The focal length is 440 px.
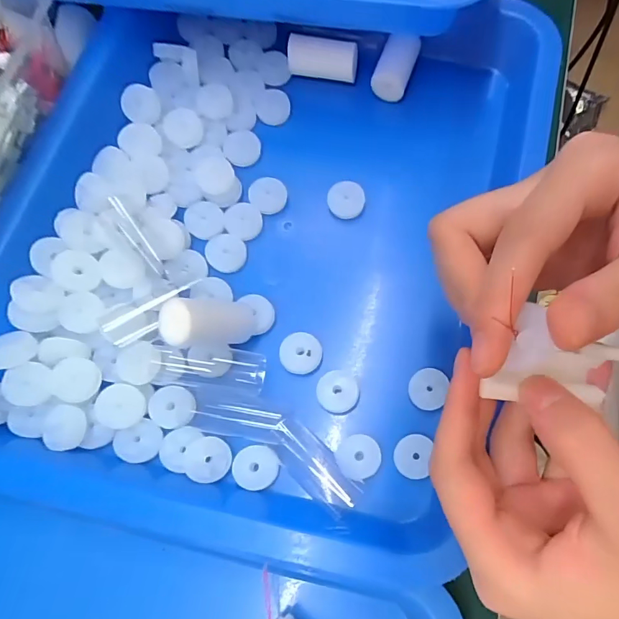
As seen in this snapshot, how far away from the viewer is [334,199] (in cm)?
26.0

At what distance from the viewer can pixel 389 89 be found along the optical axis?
28.5 cm

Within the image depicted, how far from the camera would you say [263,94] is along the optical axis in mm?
298

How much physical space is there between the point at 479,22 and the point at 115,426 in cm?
30.8

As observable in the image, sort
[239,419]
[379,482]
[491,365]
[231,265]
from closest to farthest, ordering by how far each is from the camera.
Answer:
[491,365], [379,482], [239,419], [231,265]

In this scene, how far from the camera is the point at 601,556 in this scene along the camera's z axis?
109mm

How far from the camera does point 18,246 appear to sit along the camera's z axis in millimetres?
249

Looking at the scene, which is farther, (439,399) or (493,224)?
(439,399)

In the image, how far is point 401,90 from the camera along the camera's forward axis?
28.3 cm

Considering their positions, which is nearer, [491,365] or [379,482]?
[491,365]

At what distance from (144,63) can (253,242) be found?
136 mm

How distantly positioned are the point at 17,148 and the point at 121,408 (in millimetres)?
145

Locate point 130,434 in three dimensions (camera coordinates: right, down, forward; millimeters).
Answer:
(-83, 62, 220)

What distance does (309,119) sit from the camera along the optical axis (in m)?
0.30

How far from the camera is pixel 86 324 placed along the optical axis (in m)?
0.24

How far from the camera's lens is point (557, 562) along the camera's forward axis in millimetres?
113

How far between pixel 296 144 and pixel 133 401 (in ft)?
0.59

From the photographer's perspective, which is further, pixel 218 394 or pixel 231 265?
pixel 231 265

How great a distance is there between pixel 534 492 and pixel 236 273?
184 mm

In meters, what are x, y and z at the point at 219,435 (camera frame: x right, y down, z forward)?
(-0.042, 0.062, 0.214)

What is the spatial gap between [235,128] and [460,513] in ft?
0.82

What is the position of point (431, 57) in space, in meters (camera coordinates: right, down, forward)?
(0.081, -0.158, 0.295)

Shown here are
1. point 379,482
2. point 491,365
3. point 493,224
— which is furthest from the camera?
point 379,482
